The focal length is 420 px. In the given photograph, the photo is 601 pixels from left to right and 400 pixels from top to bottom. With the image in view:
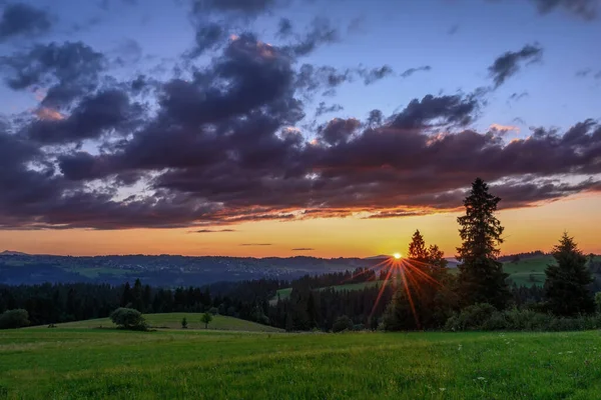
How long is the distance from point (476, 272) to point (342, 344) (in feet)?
114

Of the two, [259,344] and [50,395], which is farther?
[259,344]

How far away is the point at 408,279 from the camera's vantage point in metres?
62.6

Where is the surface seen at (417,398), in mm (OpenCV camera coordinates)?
(2604, 4437, 9422)

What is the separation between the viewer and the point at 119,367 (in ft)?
66.4

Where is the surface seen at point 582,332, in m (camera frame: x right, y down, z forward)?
(16.77, 7.89, 25.11)

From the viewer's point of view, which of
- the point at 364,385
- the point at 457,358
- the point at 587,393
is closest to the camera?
the point at 587,393

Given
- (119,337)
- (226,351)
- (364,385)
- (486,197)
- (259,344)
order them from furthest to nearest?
(119,337) → (486,197) → (259,344) → (226,351) → (364,385)

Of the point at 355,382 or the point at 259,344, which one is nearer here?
the point at 355,382

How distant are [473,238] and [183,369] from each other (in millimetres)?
52243

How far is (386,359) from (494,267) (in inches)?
1878

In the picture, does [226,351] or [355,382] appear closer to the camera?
[355,382]

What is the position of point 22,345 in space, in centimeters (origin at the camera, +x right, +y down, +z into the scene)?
(-3547, 1860, 5388)

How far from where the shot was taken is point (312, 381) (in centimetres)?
1169

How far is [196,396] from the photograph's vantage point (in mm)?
10898

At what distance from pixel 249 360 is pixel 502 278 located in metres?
49.5

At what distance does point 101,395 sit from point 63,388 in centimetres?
269

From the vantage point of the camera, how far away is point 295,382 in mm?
11633

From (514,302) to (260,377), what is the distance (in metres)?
49.4

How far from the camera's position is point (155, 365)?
69.5 feet

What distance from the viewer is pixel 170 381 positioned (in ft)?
43.3

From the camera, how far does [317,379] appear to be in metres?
11.9

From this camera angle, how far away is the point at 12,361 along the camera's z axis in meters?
33.8
